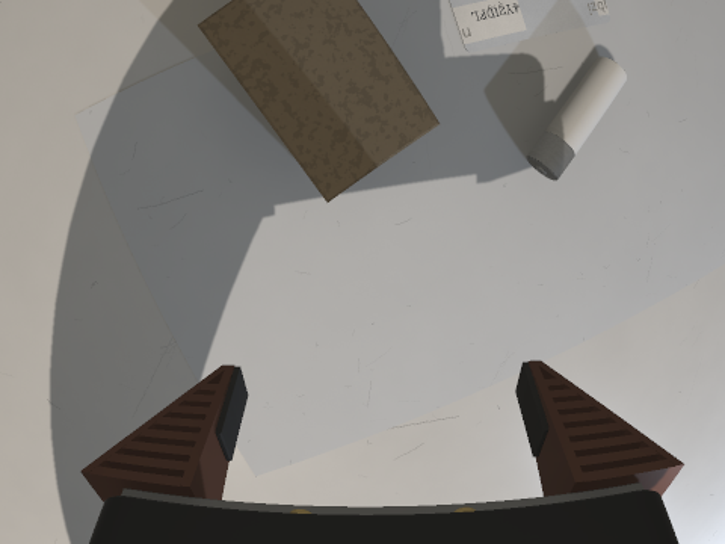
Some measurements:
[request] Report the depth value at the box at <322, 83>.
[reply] 12.1 centimetres.
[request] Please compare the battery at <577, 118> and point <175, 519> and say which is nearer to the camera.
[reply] Point <175, 519>.
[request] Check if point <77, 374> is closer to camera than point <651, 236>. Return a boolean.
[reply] True
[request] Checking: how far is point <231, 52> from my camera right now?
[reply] 11.5 centimetres.
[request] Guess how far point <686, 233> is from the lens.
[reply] 24.9 centimetres.
